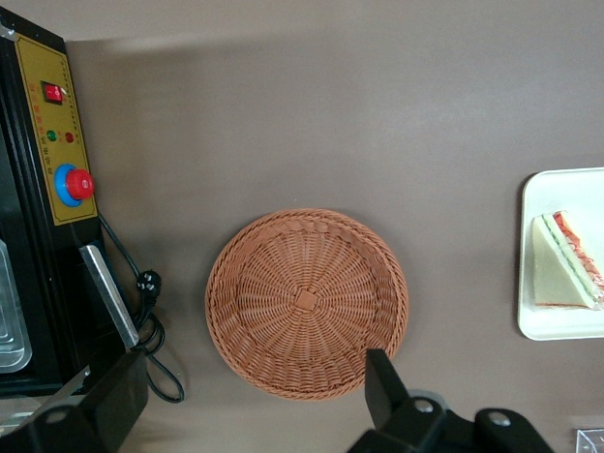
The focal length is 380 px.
The spot at (397,290): less than 70 centimeters from camera? Return a boolean.
=> true
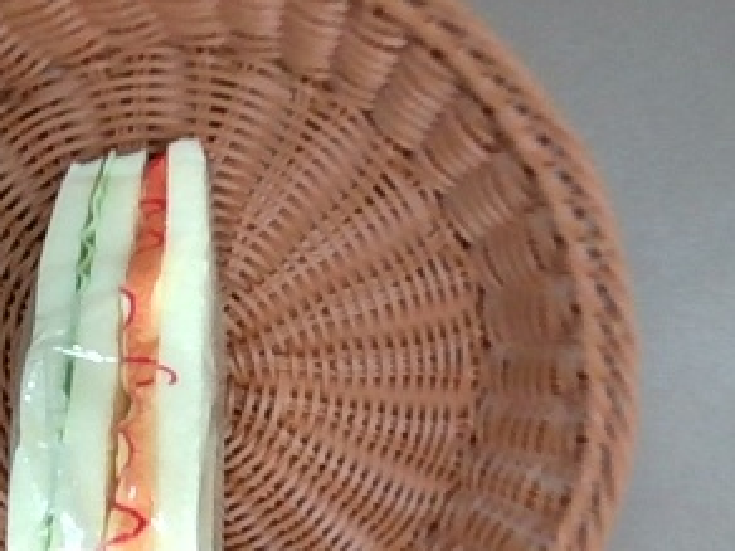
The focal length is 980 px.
The spot at (217,383): less than 10 centimeters from camera? Return a boolean.
=> false
